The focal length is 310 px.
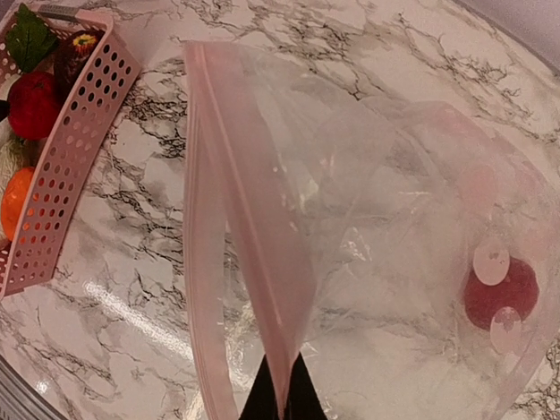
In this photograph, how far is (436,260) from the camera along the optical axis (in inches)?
10.44

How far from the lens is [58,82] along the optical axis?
0.228 metres

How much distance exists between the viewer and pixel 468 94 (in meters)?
0.275

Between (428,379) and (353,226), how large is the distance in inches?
7.12

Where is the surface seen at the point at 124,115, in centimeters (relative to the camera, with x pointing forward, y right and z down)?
(29.0, -16.5, -10.1)

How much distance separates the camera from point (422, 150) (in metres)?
0.271

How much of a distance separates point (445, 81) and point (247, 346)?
13.21 inches

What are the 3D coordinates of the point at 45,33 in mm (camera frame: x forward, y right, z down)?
(255, -284, -214)

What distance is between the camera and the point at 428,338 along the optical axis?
0.858ft

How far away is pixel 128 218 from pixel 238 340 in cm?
16.0

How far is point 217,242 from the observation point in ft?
0.914

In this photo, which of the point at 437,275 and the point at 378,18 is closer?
the point at 437,275

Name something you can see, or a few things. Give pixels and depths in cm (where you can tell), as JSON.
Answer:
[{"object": "zipper", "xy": [235, 218]}, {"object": "zip-top bag", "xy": [377, 201], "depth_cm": 27.0}]

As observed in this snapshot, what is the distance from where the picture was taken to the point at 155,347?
0.895 feet

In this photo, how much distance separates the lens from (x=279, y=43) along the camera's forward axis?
288 mm

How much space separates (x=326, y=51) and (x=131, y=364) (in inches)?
15.08
